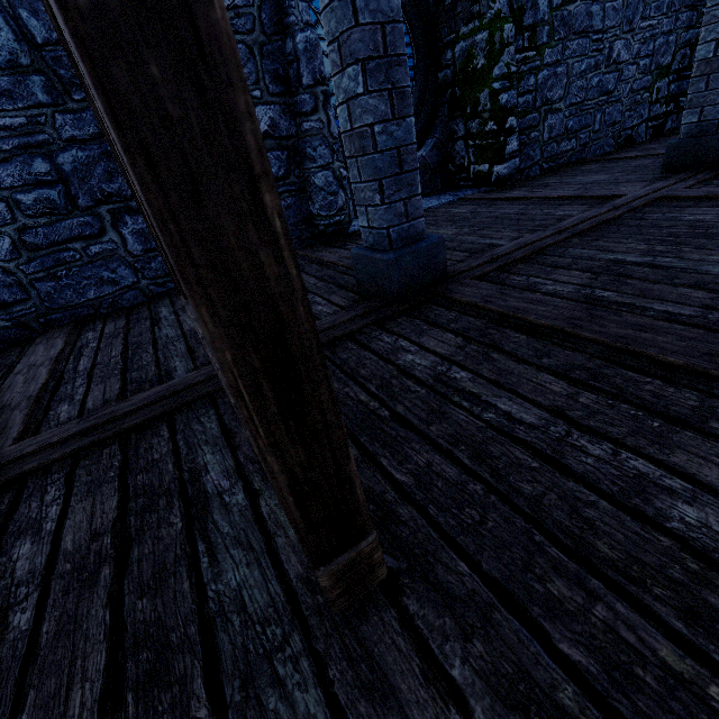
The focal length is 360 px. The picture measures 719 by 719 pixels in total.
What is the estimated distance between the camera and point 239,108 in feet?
1.35

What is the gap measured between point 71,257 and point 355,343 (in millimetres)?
3561

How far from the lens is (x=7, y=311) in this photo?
373 cm

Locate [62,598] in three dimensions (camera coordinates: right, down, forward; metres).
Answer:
(-0.94, 0.76, 1.14)

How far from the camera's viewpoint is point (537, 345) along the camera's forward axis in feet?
6.06

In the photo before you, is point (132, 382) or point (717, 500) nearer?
point (717, 500)

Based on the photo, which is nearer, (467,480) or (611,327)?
(467,480)

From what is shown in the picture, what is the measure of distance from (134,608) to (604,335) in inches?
84.9

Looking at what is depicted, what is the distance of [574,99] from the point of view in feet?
21.7

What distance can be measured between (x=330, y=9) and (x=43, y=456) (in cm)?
286

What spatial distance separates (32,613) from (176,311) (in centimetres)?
294

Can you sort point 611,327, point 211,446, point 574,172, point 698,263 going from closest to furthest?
1. point 211,446
2. point 611,327
3. point 698,263
4. point 574,172

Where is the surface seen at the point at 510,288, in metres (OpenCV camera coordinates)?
(1.07, -0.50, 2.54)

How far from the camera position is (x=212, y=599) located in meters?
1.04

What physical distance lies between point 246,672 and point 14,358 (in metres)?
3.97

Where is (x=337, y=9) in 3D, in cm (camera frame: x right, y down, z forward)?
(-12, -193, 199)

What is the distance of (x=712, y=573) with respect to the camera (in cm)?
86

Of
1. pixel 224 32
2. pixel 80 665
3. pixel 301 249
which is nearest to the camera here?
pixel 224 32

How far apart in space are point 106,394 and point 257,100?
3770 mm

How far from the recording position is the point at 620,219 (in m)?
3.40

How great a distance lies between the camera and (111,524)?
137 centimetres

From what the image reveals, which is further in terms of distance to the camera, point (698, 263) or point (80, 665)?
point (698, 263)

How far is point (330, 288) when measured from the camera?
3.30 metres
